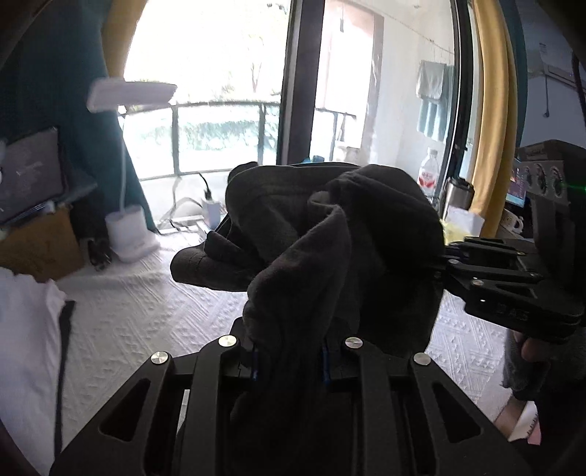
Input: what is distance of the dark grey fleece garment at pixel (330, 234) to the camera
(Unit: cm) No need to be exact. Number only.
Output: 9
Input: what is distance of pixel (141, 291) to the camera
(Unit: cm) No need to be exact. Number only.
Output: 29
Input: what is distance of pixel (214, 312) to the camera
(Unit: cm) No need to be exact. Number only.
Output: 28
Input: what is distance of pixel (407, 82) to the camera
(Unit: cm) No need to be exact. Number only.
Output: 156
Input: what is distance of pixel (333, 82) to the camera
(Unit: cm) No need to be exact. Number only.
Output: 195
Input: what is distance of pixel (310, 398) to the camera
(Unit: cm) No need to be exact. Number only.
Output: 7
